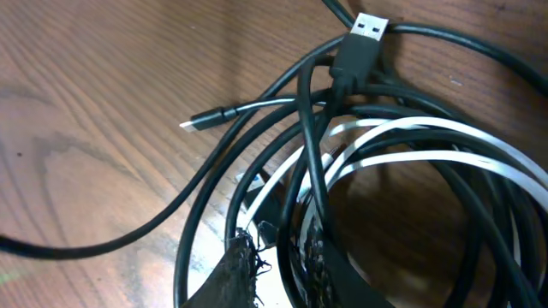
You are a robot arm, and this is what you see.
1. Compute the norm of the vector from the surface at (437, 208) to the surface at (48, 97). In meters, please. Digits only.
0.270
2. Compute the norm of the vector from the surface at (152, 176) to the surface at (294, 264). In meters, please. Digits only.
0.102
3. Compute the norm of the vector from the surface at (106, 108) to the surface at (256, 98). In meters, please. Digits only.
0.112
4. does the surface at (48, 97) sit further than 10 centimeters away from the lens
Yep
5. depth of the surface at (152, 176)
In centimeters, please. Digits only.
16.9
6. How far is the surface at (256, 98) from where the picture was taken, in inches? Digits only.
5.9
